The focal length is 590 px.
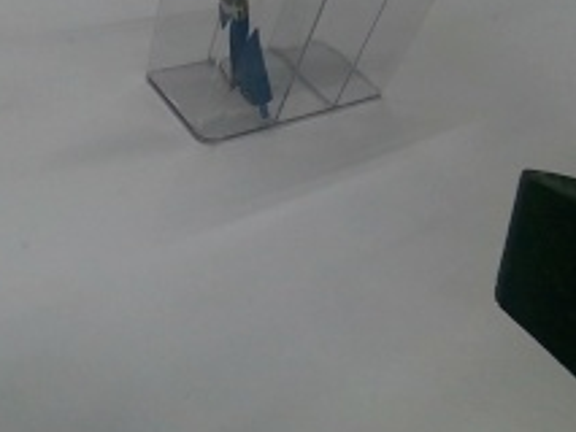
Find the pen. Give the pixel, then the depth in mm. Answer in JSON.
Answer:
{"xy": [239, 22], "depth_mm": 232}

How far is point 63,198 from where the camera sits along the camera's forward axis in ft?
0.735

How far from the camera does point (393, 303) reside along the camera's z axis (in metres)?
0.244

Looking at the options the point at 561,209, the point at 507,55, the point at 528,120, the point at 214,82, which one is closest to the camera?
the point at 561,209

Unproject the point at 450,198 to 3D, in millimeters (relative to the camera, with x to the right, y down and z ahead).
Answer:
(75, -9, 300)

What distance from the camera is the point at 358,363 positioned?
0.219 m

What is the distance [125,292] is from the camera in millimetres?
206

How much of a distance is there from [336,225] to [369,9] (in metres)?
0.099

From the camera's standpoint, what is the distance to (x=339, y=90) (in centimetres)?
31.2

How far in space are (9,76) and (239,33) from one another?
0.117 m

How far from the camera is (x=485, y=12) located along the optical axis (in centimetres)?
47.2

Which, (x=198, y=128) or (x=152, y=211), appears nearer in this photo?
(x=152, y=211)

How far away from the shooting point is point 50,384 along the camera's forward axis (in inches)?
6.89

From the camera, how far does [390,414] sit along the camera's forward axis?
0.210 meters

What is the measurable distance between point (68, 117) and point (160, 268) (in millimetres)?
92

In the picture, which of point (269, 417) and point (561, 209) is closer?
point (561, 209)

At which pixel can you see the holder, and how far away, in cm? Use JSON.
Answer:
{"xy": [320, 33], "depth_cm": 26.5}

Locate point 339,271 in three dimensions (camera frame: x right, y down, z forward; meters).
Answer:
(0.019, 0.022, 0.246)

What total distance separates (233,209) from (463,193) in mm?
121
